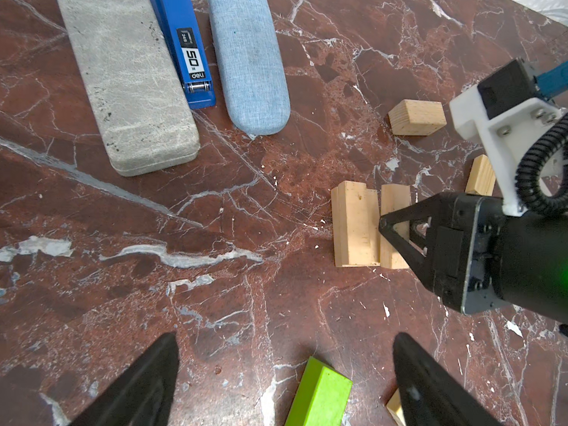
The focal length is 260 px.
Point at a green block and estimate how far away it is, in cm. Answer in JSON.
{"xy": [324, 390], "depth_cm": 20.2}
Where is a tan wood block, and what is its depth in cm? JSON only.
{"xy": [481, 182], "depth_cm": 33.8}
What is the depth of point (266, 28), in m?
0.250
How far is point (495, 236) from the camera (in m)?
0.154
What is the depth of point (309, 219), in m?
0.261
